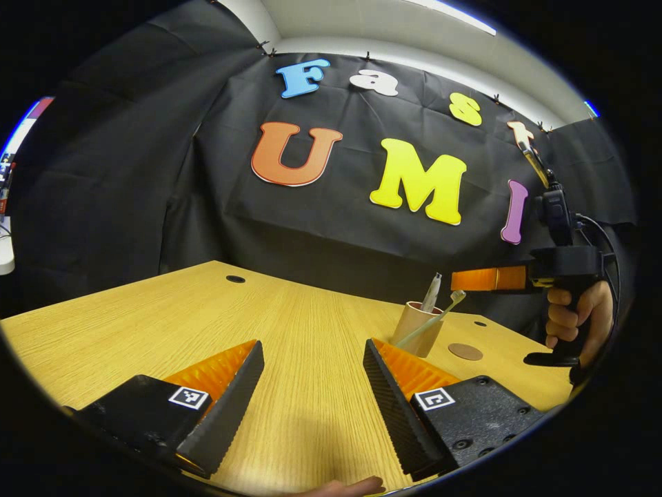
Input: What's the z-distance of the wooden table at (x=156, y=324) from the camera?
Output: 21.4 cm
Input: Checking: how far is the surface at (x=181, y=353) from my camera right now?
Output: 18.6 cm
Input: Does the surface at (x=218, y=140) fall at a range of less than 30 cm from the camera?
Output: no
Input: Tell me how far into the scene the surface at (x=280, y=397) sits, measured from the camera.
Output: 17.3 cm
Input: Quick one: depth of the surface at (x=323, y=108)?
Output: 72.3 cm
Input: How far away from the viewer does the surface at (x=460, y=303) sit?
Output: 72.4 cm
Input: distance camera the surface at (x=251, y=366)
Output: 10.7 cm
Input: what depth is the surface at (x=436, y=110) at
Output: 72.0 cm
